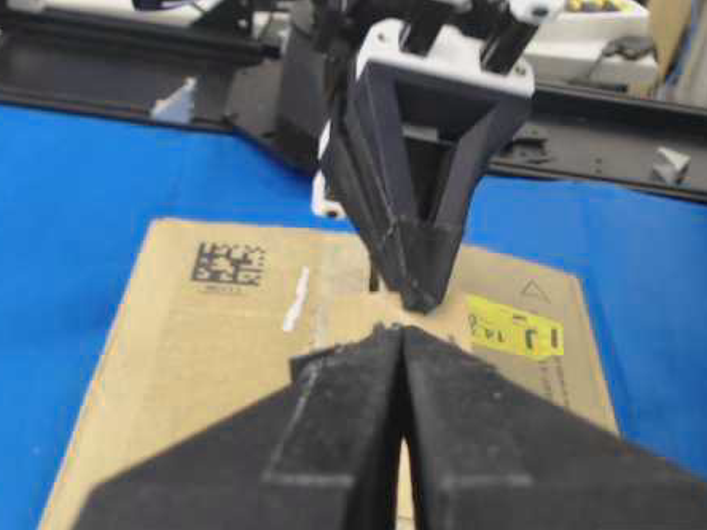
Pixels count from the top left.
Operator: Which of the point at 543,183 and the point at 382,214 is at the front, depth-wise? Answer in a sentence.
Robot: Measured from the camera, the closer of the point at 543,183 and the point at 382,214 is the point at 382,214.
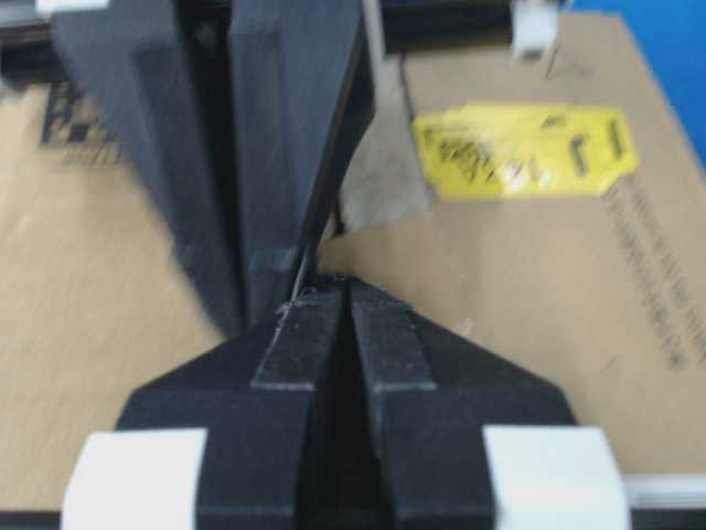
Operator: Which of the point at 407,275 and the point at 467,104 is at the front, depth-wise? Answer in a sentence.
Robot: Measured from the camera, the closer of the point at 407,275 and the point at 467,104 is the point at 407,275.
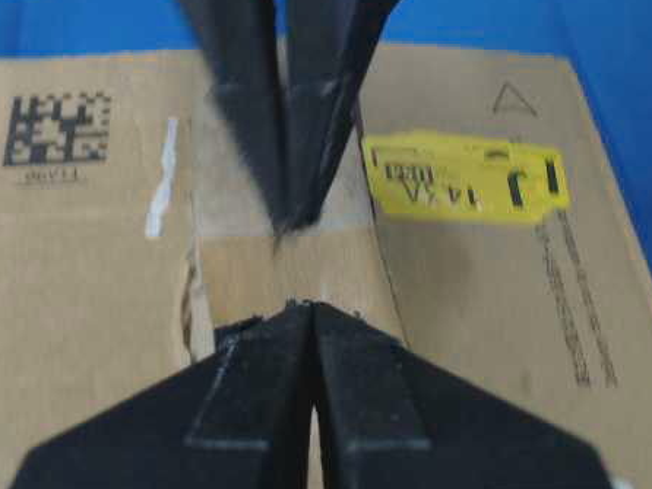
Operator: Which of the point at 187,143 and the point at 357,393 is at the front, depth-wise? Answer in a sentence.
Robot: Measured from the camera, the closer of the point at 187,143 and the point at 357,393 is the point at 357,393.
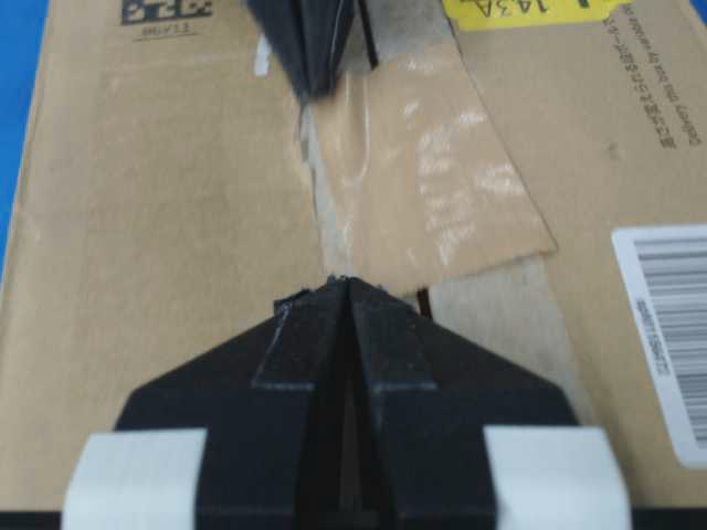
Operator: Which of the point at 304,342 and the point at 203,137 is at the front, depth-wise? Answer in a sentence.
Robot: Measured from the camera, the closer of the point at 304,342 and the point at 203,137 is the point at 304,342.
